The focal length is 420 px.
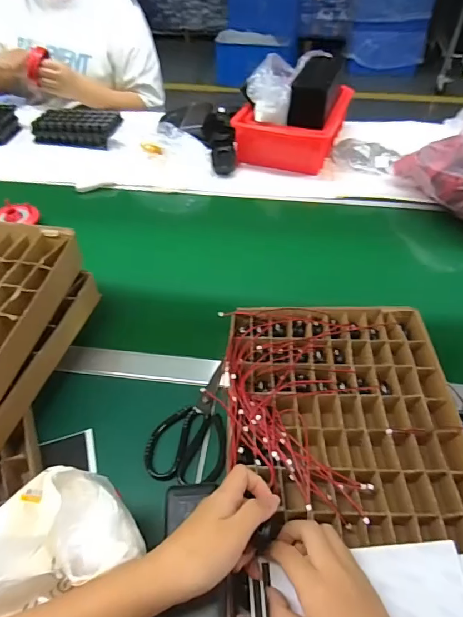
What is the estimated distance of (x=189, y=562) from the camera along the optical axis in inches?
11.34

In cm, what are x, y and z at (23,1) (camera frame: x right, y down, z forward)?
(-55.4, -81.3, 117.6)

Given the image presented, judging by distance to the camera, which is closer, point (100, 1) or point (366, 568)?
point (366, 568)

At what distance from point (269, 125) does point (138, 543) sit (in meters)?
0.810

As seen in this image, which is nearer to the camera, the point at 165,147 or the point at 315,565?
the point at 315,565

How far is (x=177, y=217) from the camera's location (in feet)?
3.401

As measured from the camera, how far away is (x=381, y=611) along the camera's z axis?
29.4cm

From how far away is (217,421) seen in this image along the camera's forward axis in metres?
0.490

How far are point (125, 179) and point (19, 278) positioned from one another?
0.460 metres

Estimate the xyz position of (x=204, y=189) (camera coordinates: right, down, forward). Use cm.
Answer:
(-5.3, -24.1, 86.6)

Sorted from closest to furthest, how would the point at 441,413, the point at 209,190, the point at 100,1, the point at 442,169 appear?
1. the point at 441,413
2. the point at 442,169
3. the point at 209,190
4. the point at 100,1

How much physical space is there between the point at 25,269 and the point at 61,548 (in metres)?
0.312

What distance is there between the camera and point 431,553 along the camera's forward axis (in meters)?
0.349

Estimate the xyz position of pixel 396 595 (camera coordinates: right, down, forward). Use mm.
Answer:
(139, 242, 334)

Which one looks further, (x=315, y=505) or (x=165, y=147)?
(x=165, y=147)

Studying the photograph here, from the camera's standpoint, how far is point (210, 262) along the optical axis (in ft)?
3.566

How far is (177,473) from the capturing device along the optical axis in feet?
1.468

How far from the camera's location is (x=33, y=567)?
10.99 inches

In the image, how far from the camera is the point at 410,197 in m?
0.811

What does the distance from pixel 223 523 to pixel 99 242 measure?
814 millimetres

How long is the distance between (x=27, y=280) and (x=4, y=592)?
30.4 cm

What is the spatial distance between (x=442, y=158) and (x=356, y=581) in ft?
2.322

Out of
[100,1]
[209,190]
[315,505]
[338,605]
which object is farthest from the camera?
[100,1]
